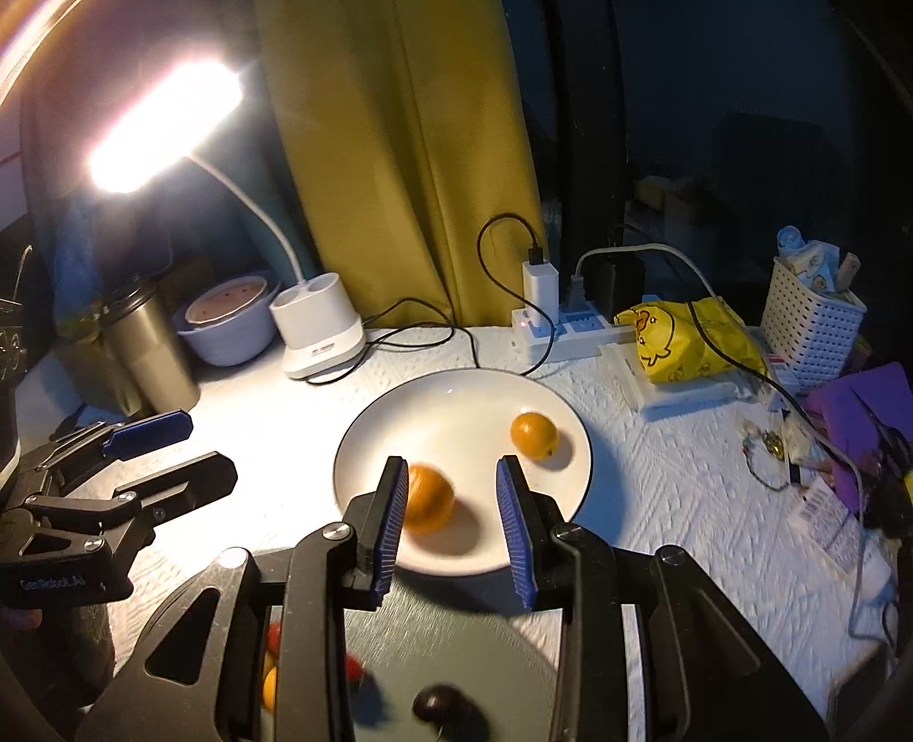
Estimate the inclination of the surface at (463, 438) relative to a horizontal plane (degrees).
Approximately 3 degrees
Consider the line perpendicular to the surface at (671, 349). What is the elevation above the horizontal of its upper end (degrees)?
Approximately 32 degrees
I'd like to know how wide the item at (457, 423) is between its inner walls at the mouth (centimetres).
Approximately 16.5 centimetres
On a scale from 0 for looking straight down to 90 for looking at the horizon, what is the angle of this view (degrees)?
Approximately 53 degrees
